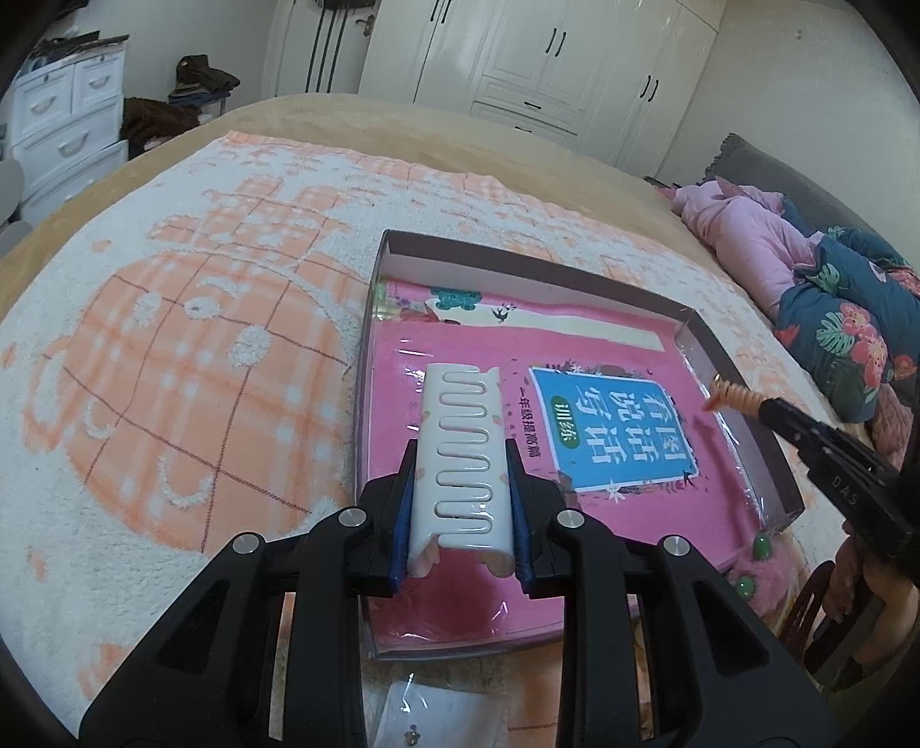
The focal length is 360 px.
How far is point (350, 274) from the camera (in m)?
0.235
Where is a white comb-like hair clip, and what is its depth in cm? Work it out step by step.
Pixel: (460, 455)
Edge pixels: (416, 470), (507, 470)
Size in the image = 507 - 416 = 91 px
True size ~ 2.5 cm
Distance from the camera = focal length * true size / size in the image = 360 * 2.5 / 91 = 9.9 cm
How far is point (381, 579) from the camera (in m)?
0.060
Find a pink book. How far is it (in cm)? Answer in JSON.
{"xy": [621, 438], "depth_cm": 19.9}
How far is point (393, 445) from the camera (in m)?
0.158
